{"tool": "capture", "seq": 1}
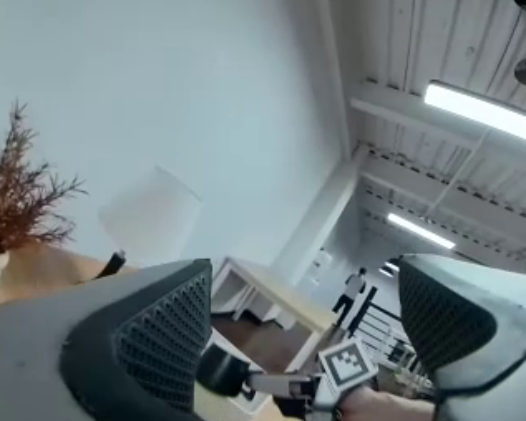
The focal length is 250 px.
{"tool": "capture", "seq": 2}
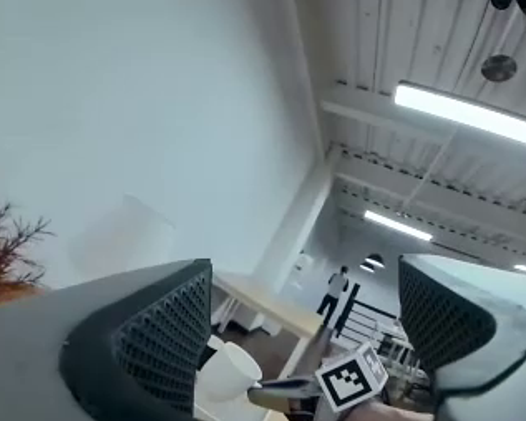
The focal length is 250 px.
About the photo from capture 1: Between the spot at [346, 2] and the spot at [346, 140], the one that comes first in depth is the spot at [346, 2].
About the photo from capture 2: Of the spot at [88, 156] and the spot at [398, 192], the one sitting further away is the spot at [398, 192].
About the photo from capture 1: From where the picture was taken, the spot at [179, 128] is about 122 cm away.
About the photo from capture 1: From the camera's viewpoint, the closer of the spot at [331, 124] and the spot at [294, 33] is the spot at [294, 33].
